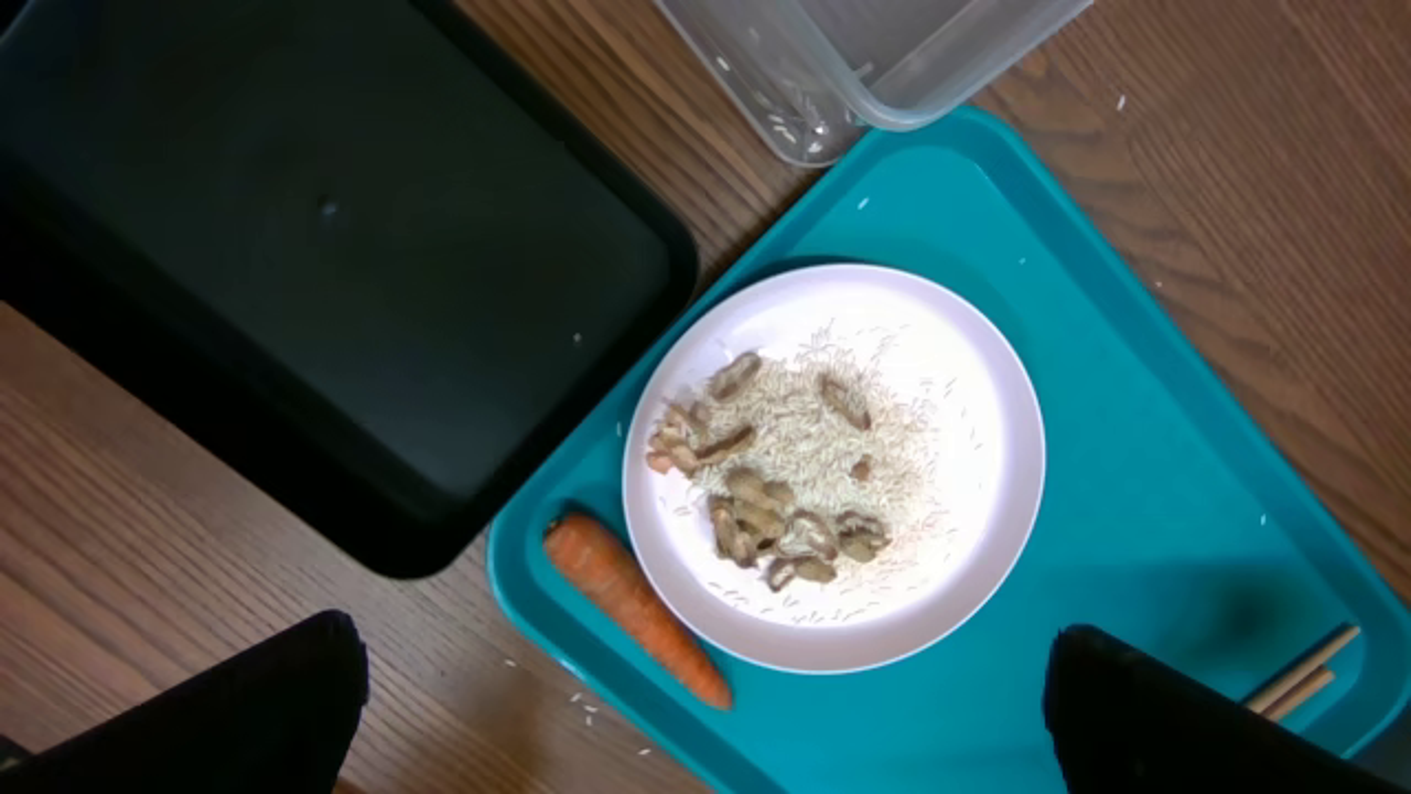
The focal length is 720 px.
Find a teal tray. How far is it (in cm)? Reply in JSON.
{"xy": [1193, 554], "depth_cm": 35.5}
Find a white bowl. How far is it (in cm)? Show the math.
Location: (805, 629)
Edges: (625, 468), (1043, 468)
Span in pixels = 1043 - 625 = 418 px
True span ≈ 18.7 cm
Distance = focal length × true span / span in pixels = 720 × 18.7 / 418 = 32.2 cm
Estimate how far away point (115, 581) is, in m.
0.318
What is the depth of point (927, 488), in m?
0.330
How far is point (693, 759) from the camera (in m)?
0.345
